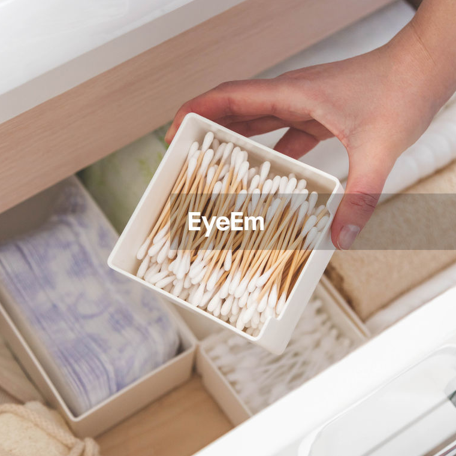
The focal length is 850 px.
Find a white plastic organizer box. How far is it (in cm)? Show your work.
Pixel: (222, 274)
Edges: (159, 168), (309, 297)
Span in pixels = sqrt((309 - 159)^2 + (297 - 168)^2) = 198 px
Physical span ≈ 12.1 cm
Depth = focal length * physical span / span in pixels = 850 * 12.1 / 198 = 51.9 cm
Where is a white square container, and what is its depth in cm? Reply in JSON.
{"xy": [23, 344], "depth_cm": 63.7}
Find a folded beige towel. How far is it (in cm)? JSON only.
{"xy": [436, 223], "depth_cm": 69.9}
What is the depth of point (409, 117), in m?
0.551
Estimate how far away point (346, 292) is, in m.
0.683
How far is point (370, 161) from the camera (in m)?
0.537
